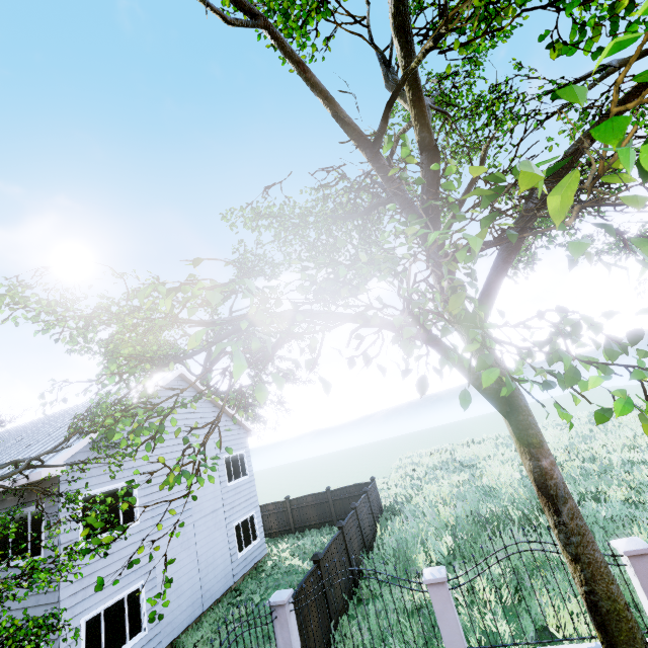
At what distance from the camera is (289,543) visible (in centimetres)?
1748

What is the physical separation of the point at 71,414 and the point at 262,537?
10.8 meters

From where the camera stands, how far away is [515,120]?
28.4 ft

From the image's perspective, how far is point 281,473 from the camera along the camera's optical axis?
60.4 m

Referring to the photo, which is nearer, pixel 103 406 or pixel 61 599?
pixel 103 406

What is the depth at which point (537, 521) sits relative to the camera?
11.7 m

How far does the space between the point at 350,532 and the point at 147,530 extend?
7.13 m

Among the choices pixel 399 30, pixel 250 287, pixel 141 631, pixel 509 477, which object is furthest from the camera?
pixel 509 477

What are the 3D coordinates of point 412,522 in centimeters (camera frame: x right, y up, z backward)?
(388, -872, -1420)

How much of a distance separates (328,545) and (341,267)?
34.0 ft

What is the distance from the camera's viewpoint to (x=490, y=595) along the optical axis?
8.98 meters

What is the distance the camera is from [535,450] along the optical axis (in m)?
5.43

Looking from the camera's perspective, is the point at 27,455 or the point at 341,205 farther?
the point at 27,455

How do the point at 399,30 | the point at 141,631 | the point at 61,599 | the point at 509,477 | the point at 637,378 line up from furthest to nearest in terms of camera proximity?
the point at 509,477
the point at 141,631
the point at 61,599
the point at 399,30
the point at 637,378

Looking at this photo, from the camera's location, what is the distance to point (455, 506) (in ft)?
52.3

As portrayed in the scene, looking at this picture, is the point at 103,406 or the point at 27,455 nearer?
the point at 103,406

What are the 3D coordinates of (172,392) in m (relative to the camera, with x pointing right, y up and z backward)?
(-6.55, -2.96, -14.02)

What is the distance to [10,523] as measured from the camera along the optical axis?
28.5ft

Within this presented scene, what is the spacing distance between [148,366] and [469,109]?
38.4 ft

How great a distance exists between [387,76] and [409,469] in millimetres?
27813

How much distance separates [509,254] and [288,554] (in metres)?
16.7

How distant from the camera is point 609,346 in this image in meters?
1.95

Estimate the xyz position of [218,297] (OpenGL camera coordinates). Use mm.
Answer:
(-457, 116, -1398)
